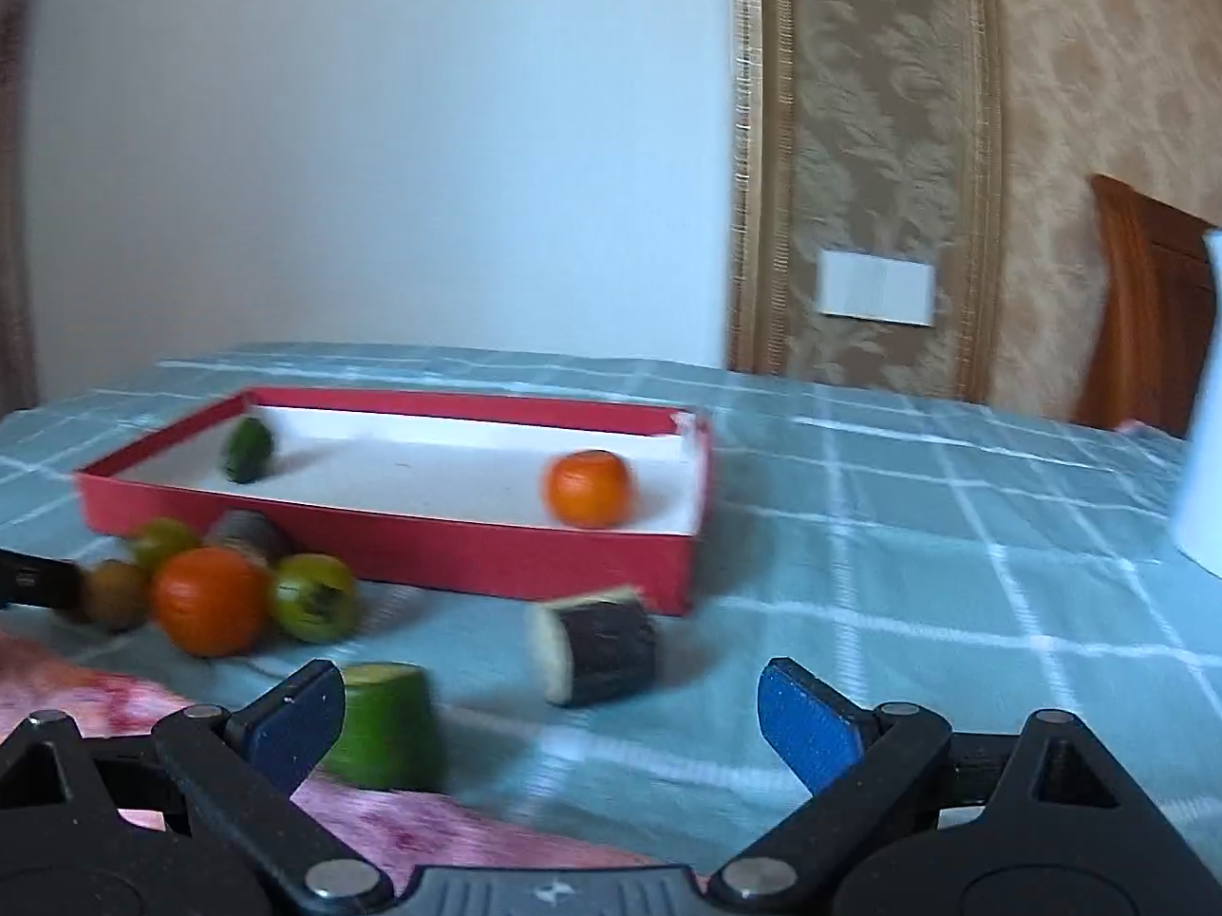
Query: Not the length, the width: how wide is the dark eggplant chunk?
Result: 1.6 in
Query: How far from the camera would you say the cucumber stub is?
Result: 6.5 in
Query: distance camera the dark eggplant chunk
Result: 8.2 in
